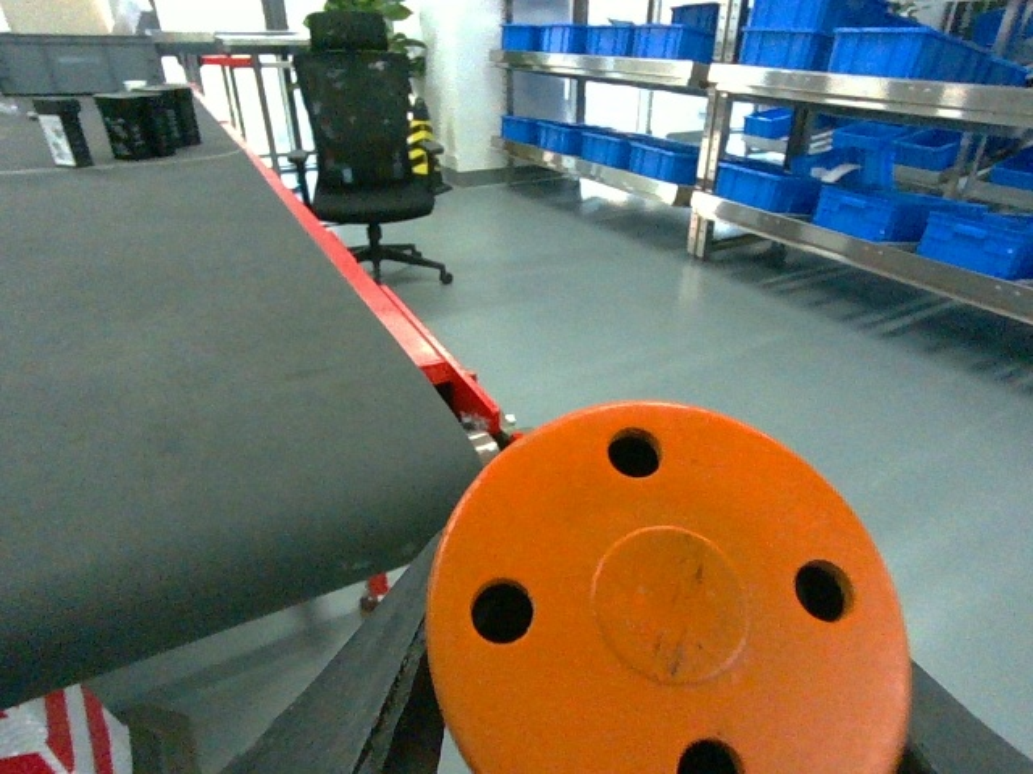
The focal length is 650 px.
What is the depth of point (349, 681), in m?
0.068
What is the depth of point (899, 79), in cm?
223.2
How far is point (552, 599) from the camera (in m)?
0.065
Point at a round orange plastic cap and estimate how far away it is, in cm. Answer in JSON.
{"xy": [662, 600], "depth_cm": 6.4}
